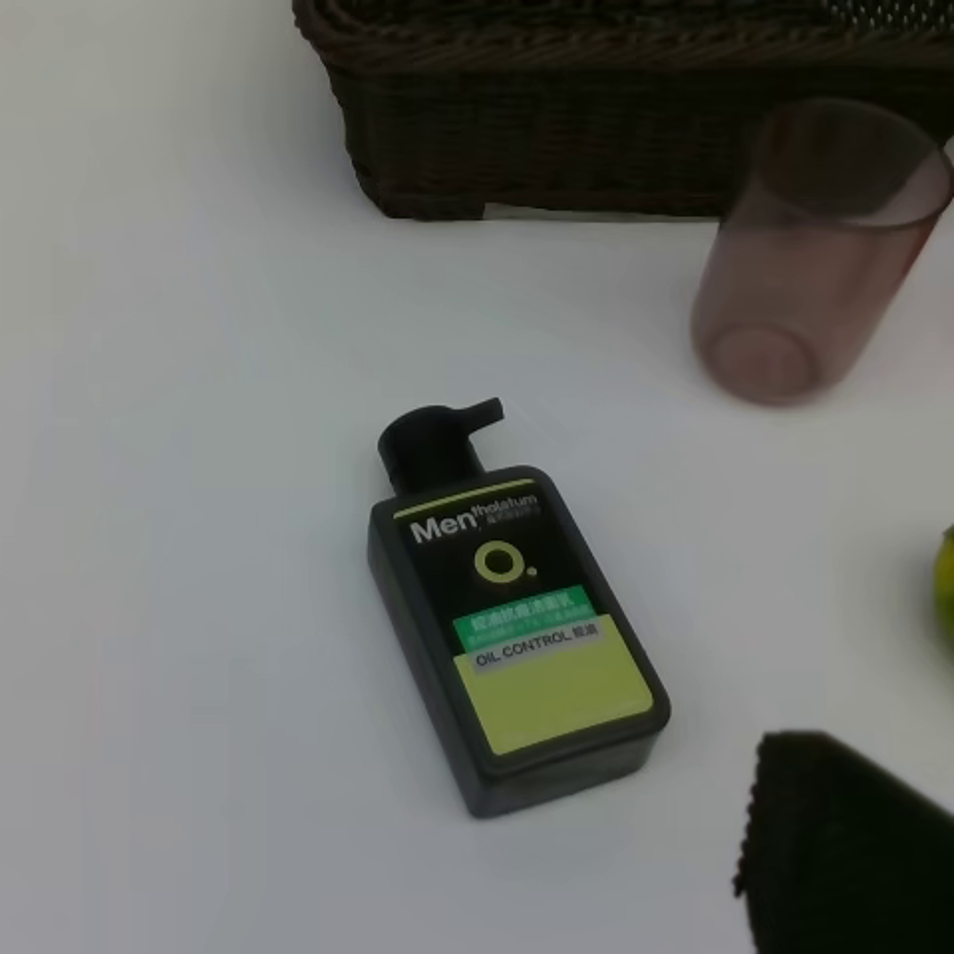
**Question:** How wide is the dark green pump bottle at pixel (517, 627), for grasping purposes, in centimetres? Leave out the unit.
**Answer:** 6.7

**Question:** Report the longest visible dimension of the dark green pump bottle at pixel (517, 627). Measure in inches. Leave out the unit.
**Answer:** 5.6

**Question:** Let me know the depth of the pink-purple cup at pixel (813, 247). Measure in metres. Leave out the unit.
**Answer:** 0.404

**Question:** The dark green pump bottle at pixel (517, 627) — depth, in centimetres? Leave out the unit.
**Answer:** 37.9

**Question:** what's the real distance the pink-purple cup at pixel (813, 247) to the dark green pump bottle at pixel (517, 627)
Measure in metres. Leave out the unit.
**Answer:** 0.162

